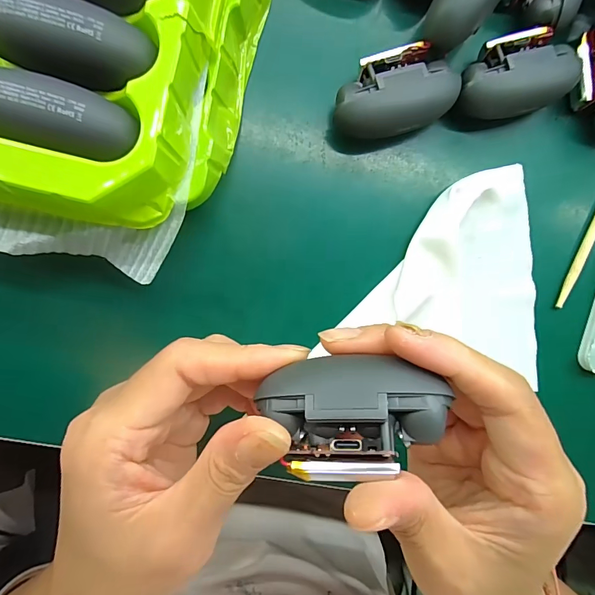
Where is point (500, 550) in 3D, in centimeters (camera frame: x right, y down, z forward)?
(7.0, 8.7, 13.3)

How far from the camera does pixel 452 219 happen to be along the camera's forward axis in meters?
0.208

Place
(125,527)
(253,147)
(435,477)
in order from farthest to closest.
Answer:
(253,147), (435,477), (125,527)

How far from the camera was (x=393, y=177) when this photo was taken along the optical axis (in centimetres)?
21.5

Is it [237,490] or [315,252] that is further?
[315,252]

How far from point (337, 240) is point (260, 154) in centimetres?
6.2

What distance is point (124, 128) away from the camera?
149 millimetres

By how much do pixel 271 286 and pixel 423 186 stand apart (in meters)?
0.102

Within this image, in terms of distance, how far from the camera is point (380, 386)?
0.122 meters

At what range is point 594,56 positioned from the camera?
20.6cm

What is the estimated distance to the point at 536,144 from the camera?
22.4 cm

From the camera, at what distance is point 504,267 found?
22.4 cm

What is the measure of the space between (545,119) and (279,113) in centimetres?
15.4

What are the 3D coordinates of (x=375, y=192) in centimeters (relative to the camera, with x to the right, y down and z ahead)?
(4.3, -5.8, 21.5)

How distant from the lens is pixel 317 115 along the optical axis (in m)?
0.209

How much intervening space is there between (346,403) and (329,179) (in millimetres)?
133

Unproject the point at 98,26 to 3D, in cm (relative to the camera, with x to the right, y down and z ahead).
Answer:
(-7.1, -9.7, 13.8)

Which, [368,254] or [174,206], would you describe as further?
[368,254]

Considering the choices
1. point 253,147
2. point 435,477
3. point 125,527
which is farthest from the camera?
point 253,147

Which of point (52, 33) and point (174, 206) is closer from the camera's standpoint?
point (52, 33)

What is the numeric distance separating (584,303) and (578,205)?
0.059m

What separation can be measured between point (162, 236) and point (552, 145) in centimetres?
22.4

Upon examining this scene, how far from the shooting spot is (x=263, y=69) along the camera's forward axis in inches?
8.05
